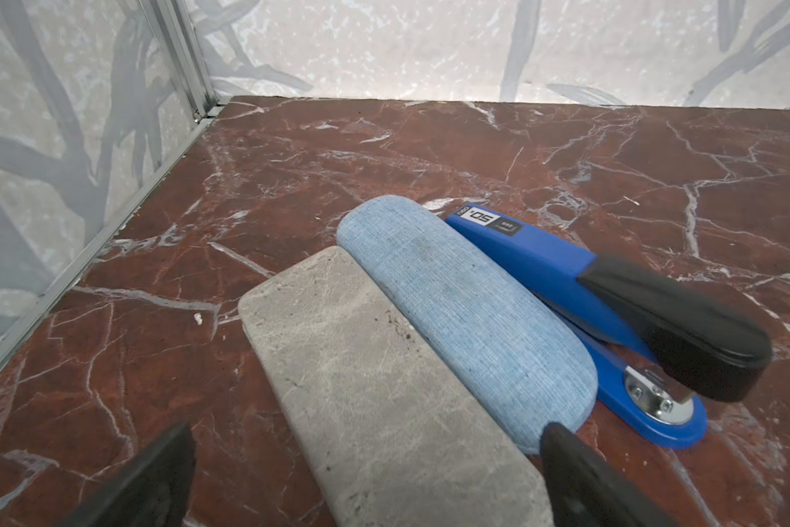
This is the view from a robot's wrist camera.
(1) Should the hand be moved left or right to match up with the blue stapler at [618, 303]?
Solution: That's right.
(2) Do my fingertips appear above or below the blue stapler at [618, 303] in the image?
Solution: In the image, the fingertips are below the blue stapler at [618, 303].
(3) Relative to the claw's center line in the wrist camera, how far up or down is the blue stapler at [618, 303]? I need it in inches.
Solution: 0.1 inches up relative to the gripper axis.
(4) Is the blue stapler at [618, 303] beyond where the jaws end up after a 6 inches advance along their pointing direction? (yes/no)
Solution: no
